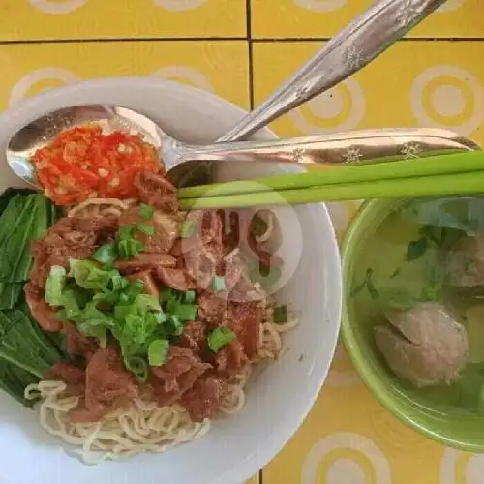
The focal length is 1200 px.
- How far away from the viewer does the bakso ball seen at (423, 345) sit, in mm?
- 515 millimeters
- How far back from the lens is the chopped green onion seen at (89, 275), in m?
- 0.471 meters
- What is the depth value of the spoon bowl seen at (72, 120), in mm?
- 491 millimeters
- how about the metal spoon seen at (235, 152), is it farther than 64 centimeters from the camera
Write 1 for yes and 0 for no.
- 0
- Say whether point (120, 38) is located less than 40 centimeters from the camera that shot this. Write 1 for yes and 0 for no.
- 0
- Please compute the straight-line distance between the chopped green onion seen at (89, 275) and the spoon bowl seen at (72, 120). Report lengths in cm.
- 6.7 centimeters
